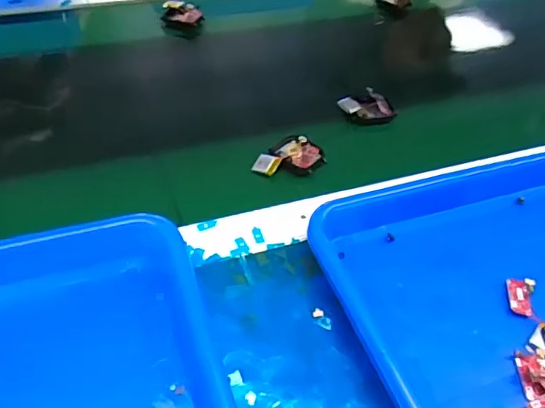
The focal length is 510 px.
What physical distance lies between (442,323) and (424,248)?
2.55 inches

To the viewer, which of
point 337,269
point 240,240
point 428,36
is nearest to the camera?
point 337,269

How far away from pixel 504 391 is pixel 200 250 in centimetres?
22.5

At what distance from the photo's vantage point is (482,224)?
41.2 centimetres

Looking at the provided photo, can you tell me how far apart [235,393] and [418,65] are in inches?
44.66

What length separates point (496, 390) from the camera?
0.316 metres

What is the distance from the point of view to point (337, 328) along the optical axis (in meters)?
0.348

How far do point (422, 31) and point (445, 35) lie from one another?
0.057m

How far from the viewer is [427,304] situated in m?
0.355

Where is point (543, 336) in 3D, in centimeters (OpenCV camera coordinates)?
(18.0, 8.8, 33.9)

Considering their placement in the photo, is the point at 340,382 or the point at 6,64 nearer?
the point at 340,382

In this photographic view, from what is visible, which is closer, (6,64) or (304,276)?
(304,276)

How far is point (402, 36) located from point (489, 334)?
1.033m

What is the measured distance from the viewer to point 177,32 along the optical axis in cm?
63.2

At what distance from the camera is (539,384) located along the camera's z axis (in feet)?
1.028

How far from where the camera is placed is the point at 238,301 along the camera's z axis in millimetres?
354

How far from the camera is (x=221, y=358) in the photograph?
31.7cm

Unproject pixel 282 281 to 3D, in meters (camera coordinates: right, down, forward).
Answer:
(0.007, 0.056, 0.372)

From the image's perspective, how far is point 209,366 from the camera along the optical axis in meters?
0.313

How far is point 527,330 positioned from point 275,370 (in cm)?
17.4

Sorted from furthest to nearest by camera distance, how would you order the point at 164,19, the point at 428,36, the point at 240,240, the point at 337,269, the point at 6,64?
the point at 428,36 → the point at 6,64 → the point at 164,19 → the point at 240,240 → the point at 337,269

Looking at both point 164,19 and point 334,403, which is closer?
point 334,403

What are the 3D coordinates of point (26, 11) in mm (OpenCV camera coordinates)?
(-307, -240, 640)
